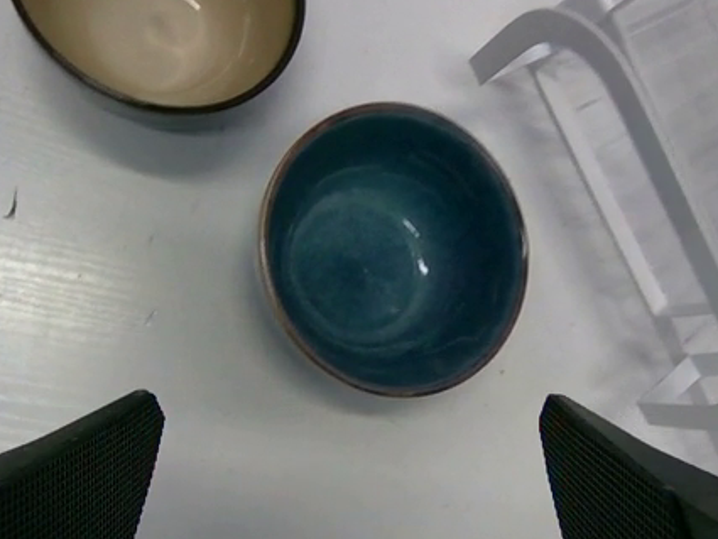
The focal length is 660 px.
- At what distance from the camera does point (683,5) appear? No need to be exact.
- 51cm.
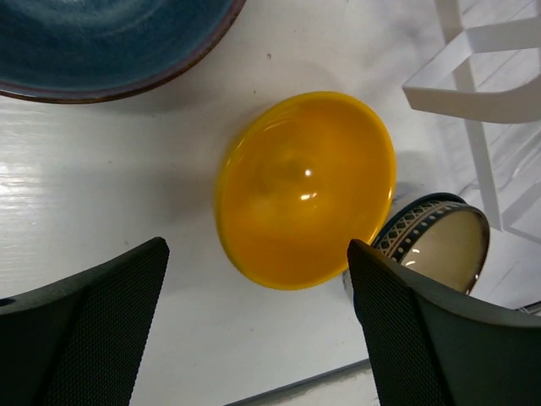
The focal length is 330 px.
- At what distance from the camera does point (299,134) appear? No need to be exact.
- 20cm.
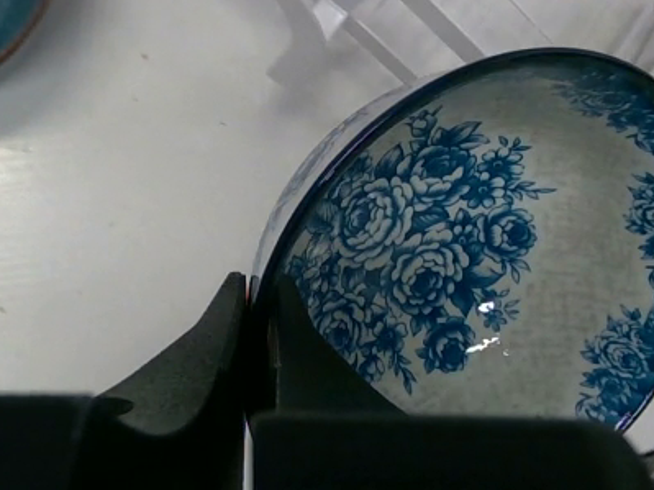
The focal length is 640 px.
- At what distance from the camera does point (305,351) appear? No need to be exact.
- 10cm.
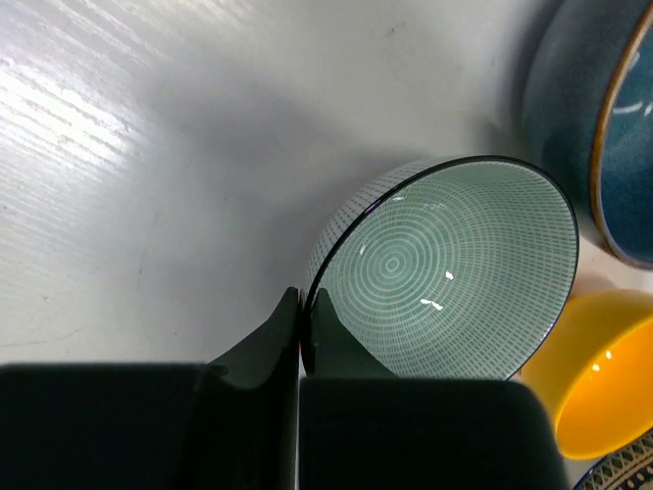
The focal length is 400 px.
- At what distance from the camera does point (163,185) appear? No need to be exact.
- 15cm.
